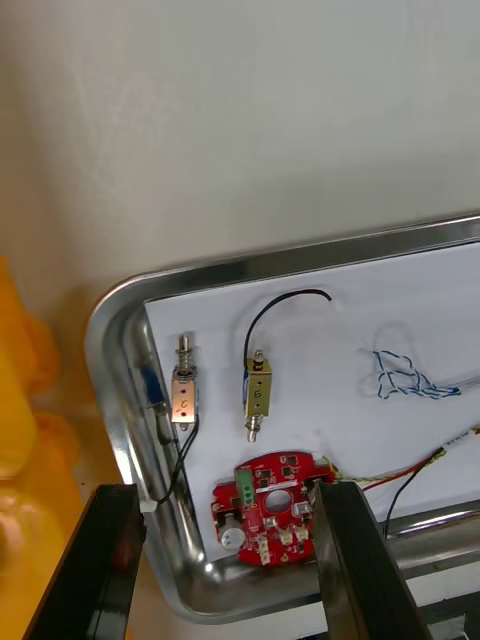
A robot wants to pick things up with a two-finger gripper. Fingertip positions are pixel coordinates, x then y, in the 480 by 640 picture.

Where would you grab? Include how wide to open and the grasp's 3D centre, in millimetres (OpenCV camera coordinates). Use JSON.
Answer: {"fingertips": [[179, 329], [187, 444]], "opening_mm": 77, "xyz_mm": [-27, 46, 228]}

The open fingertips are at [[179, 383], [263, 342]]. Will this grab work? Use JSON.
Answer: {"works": false, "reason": "slips"}

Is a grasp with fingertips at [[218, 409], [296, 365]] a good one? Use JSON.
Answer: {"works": true}

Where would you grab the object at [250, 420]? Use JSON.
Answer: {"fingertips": [[224, 394], [283, 389]]}

